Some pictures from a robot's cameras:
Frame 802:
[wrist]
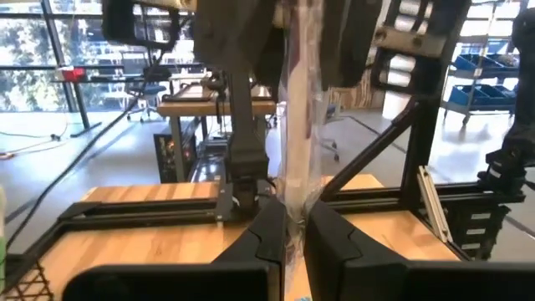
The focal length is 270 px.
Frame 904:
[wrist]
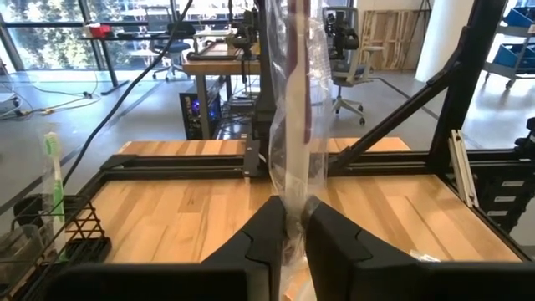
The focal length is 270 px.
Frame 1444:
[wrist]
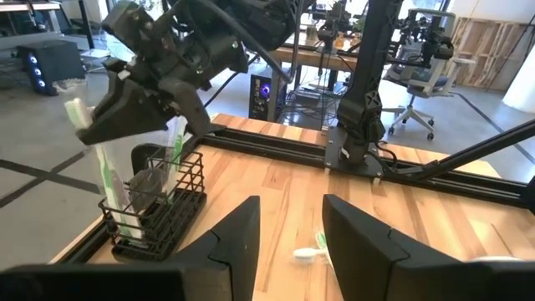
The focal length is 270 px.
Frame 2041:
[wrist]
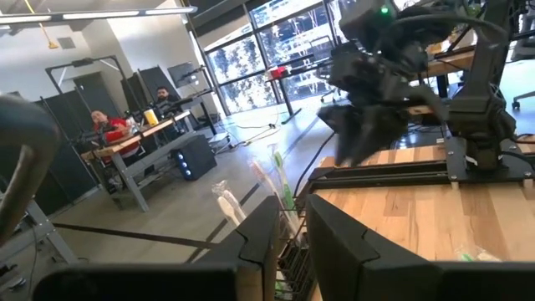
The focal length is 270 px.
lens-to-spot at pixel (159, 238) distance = 2497 mm
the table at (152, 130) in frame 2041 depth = 3250 mm
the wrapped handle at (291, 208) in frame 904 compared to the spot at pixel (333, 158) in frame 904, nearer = the wrapped handle at (291, 208) in frame 904
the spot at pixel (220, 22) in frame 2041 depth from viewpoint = 4854 mm
